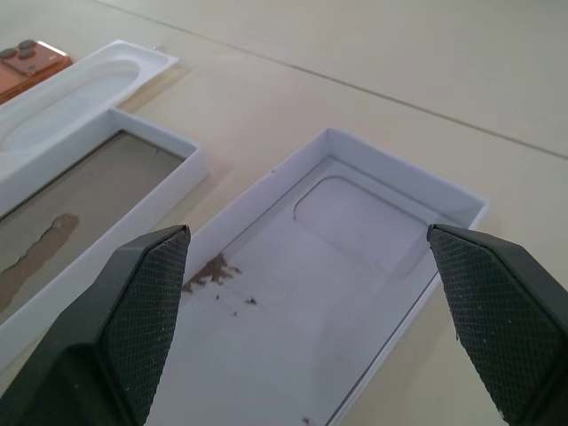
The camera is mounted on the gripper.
Distance of the point at (402, 161) from the lens? Roughly is fine. Don't use digits.
twenty centimetres

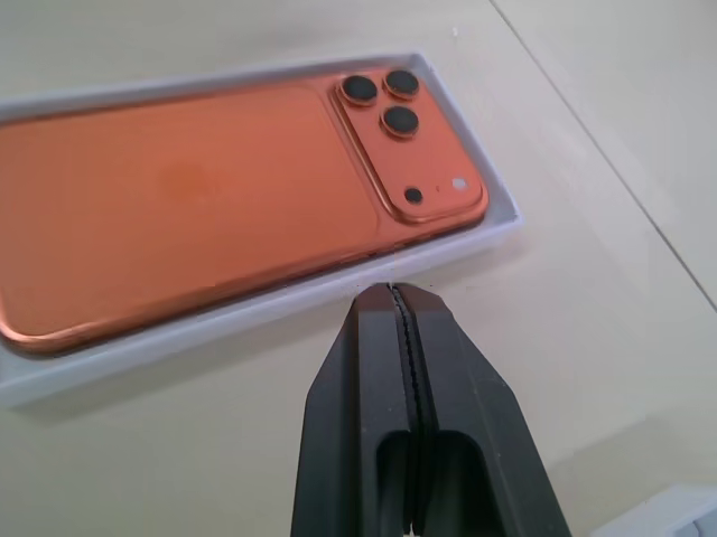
Distance of the point at (450, 290) from the lens? Roughly is fine. Don't use digits.
eighteen centimetres

